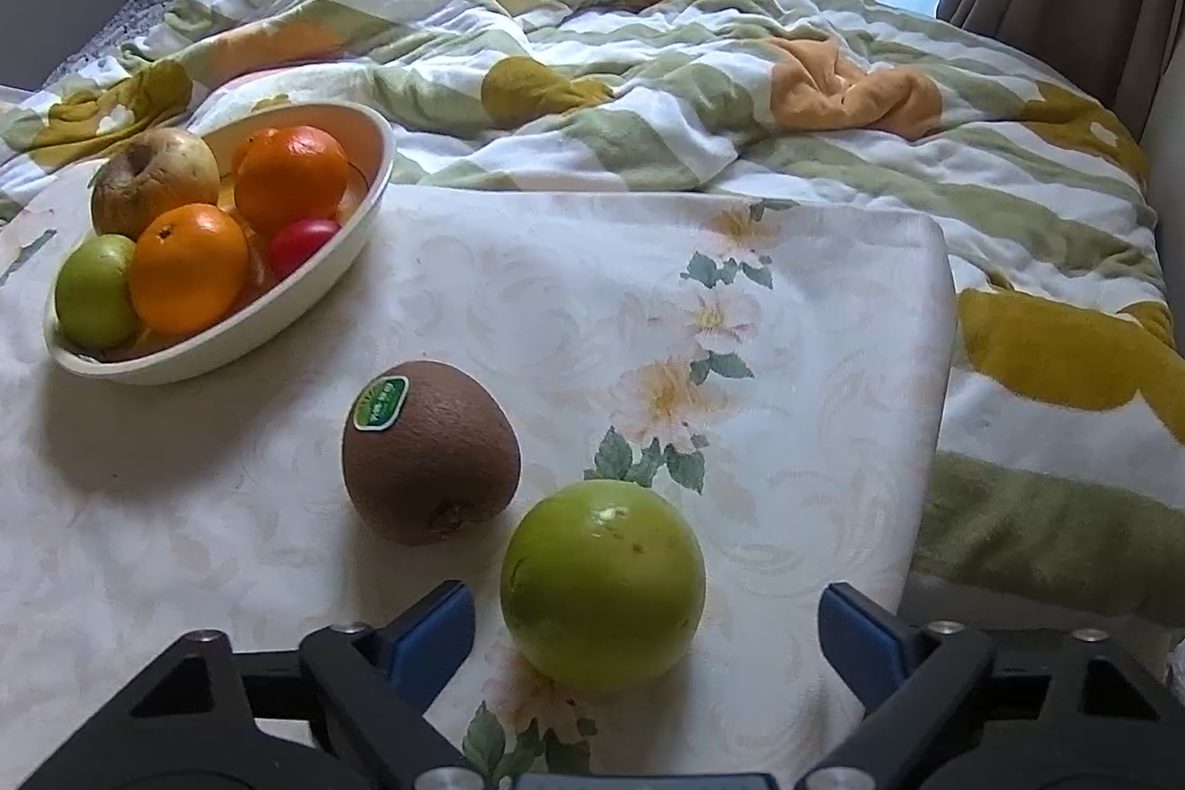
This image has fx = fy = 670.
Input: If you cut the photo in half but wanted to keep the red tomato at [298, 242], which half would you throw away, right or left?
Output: Right.
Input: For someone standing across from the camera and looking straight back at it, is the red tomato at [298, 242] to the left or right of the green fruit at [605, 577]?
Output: Right.
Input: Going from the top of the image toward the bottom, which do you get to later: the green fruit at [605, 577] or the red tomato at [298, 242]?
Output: The green fruit.
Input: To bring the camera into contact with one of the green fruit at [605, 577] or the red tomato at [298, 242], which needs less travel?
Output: The green fruit.
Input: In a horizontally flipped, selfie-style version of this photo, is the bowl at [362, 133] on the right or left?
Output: Right.
